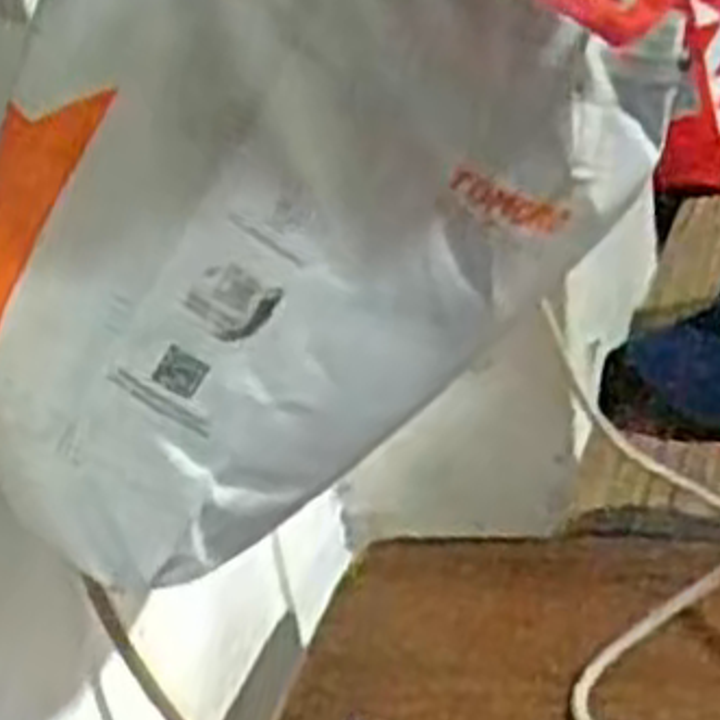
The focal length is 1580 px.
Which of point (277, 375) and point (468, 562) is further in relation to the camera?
point (468, 562)

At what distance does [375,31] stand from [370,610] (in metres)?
0.475

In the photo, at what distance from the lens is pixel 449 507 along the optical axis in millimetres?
1100

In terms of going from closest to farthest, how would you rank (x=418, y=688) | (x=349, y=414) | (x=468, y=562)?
(x=349, y=414) < (x=418, y=688) < (x=468, y=562)

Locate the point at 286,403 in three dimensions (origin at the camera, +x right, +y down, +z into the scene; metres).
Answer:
(-0.029, 0.017, 0.611)

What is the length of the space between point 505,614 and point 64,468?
350 millimetres

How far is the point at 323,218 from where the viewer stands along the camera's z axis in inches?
22.92

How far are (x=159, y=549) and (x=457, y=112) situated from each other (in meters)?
0.220

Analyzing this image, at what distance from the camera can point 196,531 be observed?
2.100ft

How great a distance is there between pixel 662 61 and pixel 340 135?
0.406 feet

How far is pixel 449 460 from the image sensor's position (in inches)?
41.97

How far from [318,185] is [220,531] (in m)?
0.156

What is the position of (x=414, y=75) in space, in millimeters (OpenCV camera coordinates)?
(19, -100, 560)

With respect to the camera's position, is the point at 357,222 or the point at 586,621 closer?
the point at 357,222

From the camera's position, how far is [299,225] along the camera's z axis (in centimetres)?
58.2

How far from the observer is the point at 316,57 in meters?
0.561

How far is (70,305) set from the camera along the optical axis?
599 millimetres

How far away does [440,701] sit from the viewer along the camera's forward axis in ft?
2.808

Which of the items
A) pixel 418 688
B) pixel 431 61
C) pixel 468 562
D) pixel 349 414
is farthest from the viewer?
pixel 468 562

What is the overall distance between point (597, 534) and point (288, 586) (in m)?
0.205

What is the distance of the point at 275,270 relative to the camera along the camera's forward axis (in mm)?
584

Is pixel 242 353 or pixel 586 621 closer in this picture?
pixel 242 353

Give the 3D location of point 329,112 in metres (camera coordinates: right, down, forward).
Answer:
(-0.011, -0.089, 0.569)
